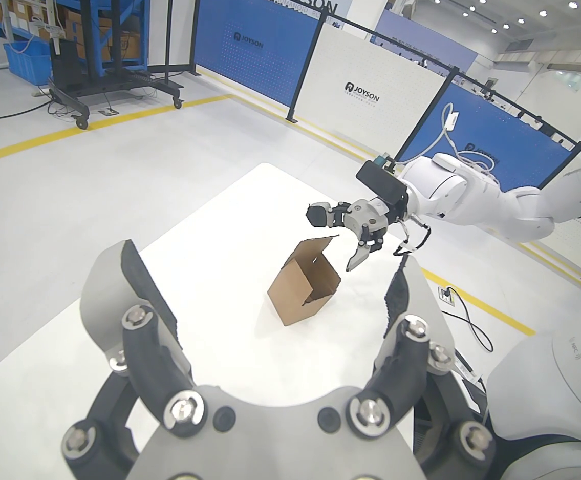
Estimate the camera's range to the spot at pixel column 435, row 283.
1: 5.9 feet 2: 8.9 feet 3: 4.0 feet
1

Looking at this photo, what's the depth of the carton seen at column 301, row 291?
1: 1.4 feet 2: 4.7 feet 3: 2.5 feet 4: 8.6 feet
1

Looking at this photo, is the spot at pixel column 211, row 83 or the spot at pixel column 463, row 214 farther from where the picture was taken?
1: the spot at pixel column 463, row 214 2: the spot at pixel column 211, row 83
2

